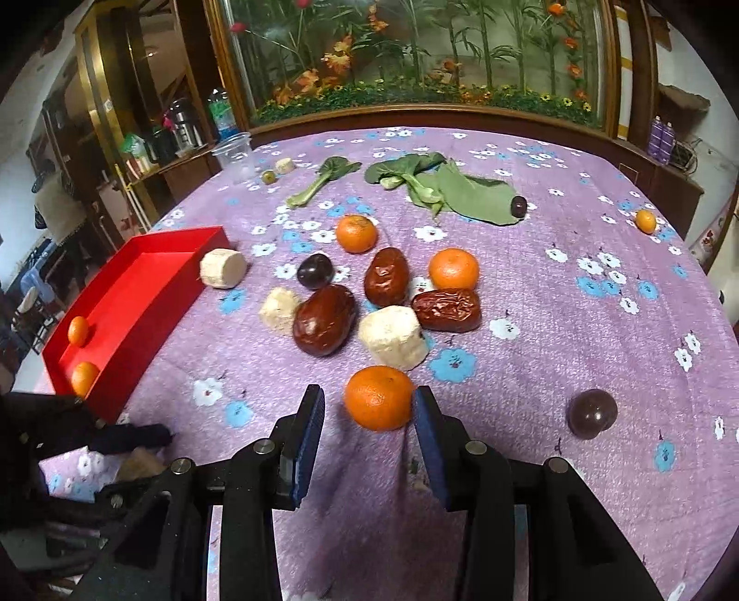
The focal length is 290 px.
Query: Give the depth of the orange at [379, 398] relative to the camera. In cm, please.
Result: ~12.0 cm
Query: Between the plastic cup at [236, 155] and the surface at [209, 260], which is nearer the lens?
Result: the surface at [209, 260]
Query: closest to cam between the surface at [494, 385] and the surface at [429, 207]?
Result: the surface at [494, 385]
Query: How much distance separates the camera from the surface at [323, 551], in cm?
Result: ~9.6 cm
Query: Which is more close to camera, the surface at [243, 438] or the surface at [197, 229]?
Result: the surface at [243, 438]
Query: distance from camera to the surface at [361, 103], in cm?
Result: ~100.6 cm
